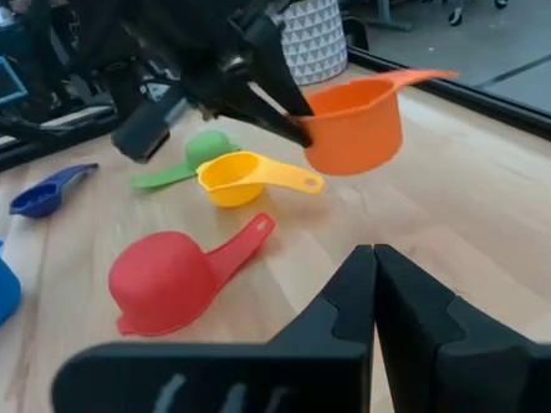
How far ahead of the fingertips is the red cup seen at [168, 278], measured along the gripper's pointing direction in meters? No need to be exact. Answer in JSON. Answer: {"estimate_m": 0.15}
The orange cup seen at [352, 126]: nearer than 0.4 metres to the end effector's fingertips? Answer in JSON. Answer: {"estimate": true}
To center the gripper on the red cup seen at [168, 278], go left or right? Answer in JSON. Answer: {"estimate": "left"}
